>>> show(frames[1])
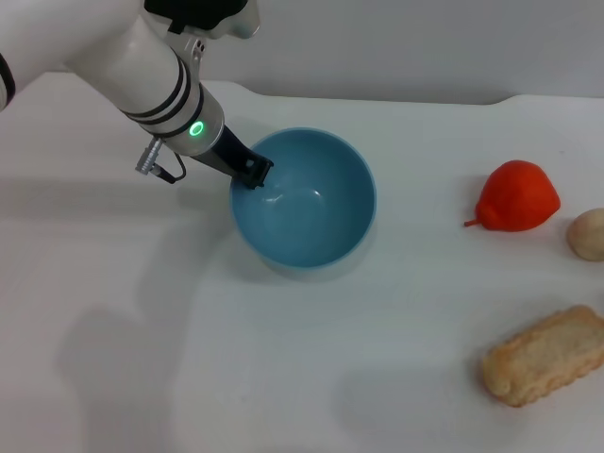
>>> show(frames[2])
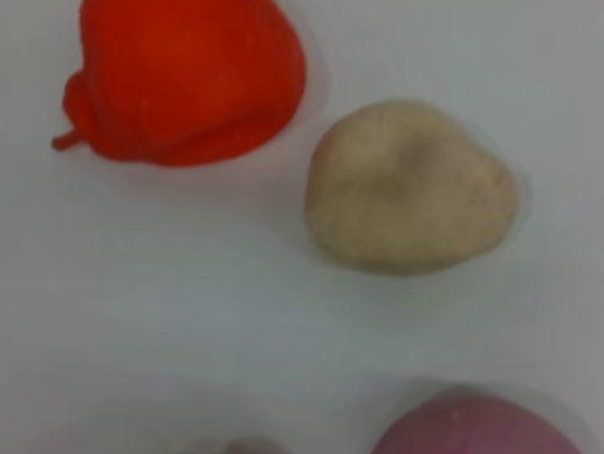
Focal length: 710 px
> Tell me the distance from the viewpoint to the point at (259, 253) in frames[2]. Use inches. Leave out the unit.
10.3
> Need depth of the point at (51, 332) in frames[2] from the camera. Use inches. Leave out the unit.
10.8
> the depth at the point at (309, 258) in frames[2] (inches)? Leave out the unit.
10.1
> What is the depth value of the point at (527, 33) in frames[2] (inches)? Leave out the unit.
10.4
